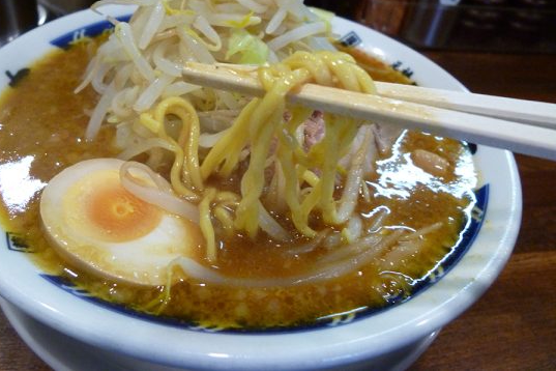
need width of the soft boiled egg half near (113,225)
The soft boiled egg half near (113,225): about 4.3 cm.
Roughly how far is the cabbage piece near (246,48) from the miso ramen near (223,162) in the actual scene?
Straight line: 5.6 cm.
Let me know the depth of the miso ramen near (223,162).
It's roughly 29.5 cm from the lens.
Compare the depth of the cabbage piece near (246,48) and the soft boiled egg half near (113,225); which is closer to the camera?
I'd say the soft boiled egg half.
